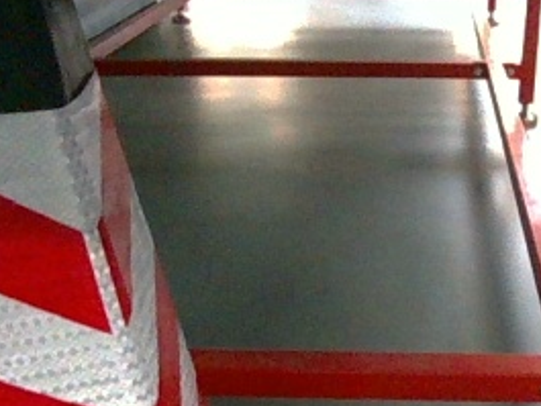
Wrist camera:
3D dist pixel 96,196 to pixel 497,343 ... 30 in
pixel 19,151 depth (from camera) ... 19 in
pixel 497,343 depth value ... 45 in
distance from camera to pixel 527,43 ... 79 in
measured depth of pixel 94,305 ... 20 in
